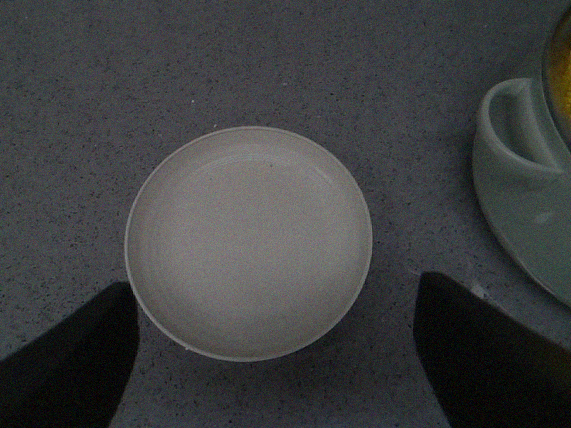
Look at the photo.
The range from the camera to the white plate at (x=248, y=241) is 368 millimeters.
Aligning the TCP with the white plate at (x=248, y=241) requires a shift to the left.
